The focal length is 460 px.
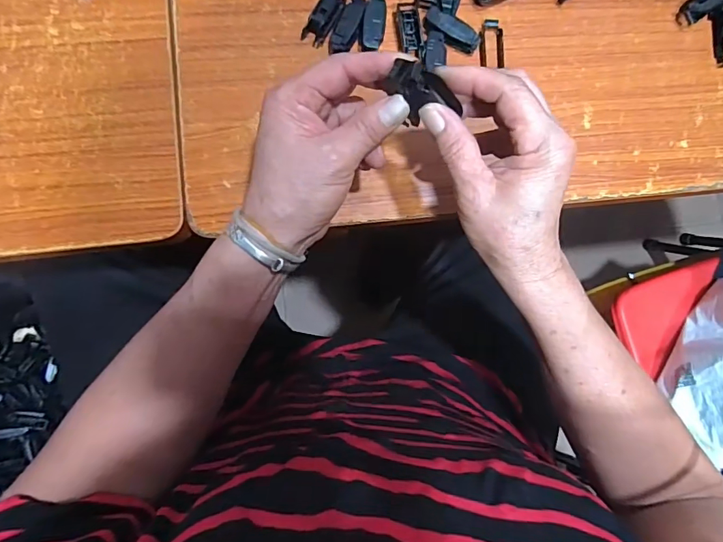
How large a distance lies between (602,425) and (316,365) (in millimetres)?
264

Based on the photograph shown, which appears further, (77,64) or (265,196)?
(77,64)

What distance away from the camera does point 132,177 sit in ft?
1.198

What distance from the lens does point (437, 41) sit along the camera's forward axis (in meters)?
0.355

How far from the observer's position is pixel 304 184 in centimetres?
26.6

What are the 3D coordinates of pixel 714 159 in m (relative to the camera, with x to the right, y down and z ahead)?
(0.313, -0.098, 0.364)

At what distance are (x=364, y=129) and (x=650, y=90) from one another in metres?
0.280

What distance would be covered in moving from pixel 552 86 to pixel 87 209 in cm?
38.4

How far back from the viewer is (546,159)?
0.235 meters

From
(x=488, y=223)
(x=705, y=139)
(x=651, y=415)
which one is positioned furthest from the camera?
(x=705, y=139)

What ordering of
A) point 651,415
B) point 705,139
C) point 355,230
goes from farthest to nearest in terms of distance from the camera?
point 355,230 > point 705,139 > point 651,415

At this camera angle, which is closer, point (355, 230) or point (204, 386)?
point (204, 386)

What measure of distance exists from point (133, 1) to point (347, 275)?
616 millimetres

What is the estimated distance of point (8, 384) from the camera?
2.903 feet

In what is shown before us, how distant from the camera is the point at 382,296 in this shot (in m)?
0.919

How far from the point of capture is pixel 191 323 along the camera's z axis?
0.930 feet

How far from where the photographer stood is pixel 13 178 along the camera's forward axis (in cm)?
36.6

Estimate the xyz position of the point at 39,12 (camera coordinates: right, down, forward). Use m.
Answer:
(-0.244, -0.200, 0.368)

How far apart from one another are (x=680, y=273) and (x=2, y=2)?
748mm

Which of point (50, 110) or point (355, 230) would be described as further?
point (355, 230)

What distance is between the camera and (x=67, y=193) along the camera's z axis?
365 mm

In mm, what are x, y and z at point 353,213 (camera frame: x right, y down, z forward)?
(-5, -47, 363)

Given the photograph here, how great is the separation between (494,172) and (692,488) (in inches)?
9.80
